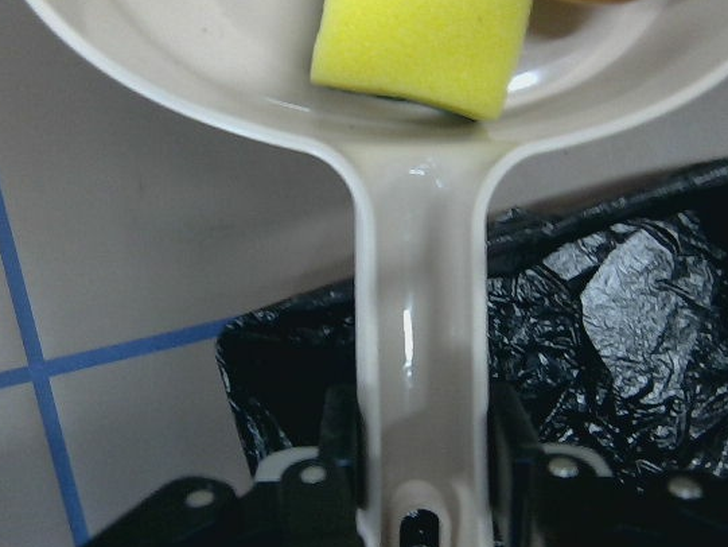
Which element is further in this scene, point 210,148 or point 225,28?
point 210,148

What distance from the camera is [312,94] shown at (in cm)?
19.5

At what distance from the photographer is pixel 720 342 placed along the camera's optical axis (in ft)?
1.182

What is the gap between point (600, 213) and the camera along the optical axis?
1.161ft

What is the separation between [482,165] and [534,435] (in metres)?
0.065

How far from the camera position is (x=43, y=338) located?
374 millimetres

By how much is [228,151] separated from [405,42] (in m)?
0.214

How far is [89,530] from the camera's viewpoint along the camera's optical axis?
376 millimetres

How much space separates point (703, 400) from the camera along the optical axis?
1.185 ft

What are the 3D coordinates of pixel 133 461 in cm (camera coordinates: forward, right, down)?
(37.6, -13.6, 11.1)

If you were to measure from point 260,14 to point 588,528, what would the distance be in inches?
6.61

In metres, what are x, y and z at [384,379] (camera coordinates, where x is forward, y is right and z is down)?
(0.147, 0.005, 0.025)

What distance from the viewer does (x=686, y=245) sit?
0.359 metres

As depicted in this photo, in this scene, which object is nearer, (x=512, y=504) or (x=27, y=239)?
(x=512, y=504)

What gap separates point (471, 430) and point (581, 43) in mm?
129

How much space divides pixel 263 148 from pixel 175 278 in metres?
0.092

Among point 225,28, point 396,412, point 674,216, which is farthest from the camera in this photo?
point 674,216

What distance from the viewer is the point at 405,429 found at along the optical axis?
0.147 meters

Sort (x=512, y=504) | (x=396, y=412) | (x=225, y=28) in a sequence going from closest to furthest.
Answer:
(x=512, y=504)
(x=396, y=412)
(x=225, y=28)

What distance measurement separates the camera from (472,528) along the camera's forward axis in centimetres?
14.1

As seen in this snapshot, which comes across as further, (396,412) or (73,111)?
(73,111)

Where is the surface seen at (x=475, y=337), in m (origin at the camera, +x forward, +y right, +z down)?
(0.146, 0.026, 0.015)

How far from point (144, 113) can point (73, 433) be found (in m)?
0.193
